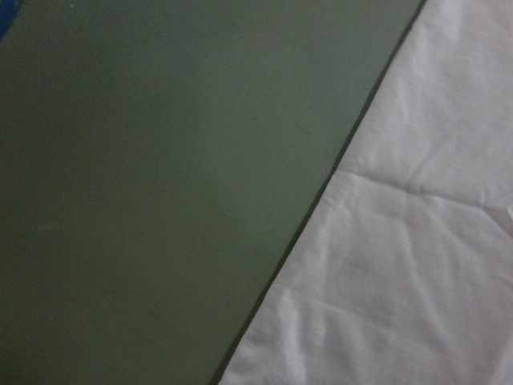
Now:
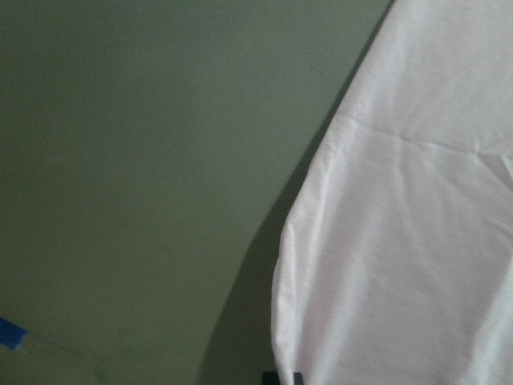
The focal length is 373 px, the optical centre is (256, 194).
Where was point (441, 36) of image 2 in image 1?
[442, 90]
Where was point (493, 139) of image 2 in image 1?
[498, 192]
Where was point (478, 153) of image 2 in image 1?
[484, 206]
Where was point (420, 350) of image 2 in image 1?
out of view
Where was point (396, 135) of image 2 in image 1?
[400, 189]
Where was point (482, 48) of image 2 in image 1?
[483, 101]
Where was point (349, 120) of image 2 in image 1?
[350, 175]
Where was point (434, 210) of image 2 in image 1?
[441, 263]
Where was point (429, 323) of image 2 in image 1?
[439, 380]
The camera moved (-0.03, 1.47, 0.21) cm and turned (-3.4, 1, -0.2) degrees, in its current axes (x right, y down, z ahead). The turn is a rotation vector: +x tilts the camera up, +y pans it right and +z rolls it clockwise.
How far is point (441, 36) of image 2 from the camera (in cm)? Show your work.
Same point in image 1: (442, 90)
Lens distortion: small
With the camera's turn undone = (442, 90) rotated by (3.4, -1, 0.2) degrees = (438, 67)
Parallax in y = 67 - 36 = 31 px
Pixels from centre = 67 - 194 = -127 px
Depth = (focal length × move down - pixels from centre × move ahead) / parallax = (373 × 1.47 - (-127) × 0.21) / 31 = (548.31 - (-26.67)) / 31 = 574.98 / 31 = 18.5 cm
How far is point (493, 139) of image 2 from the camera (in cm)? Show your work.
Same point in image 1: (498, 192)
Lens distortion: small
With the camera's turn undone = (498, 192) rotated by (3.4, -1, 0.2) degrees = (489, 171)
Parallax in y = 171 - 139 = 32 px
Pixels from centre = 171 - 194 = -23 px
Depth = (focal length × move down - pixels from centre × move ahead) / parallax = (373 × 1.47 - (-23) × 0.21) / 32 = (548.31 - (-4.83)) / 32 = 553.14 / 32 = 17.3 cm
